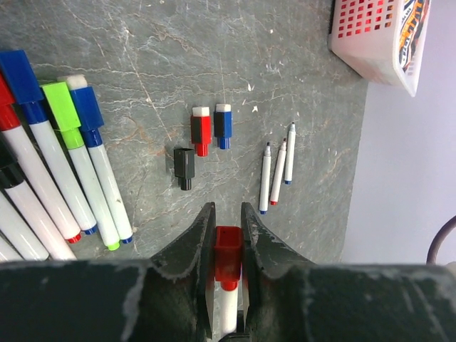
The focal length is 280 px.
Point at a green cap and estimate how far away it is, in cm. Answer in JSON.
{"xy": [58, 95], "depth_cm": 13.9}
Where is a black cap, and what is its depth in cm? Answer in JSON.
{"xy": [184, 156], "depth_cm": 21.5}
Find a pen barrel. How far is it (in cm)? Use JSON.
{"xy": [98, 154], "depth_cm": 16.3}
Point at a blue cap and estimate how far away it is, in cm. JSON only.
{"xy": [15, 65], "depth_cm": 12.3}
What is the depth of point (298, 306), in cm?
3.2
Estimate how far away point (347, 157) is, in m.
0.634
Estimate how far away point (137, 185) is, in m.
0.199
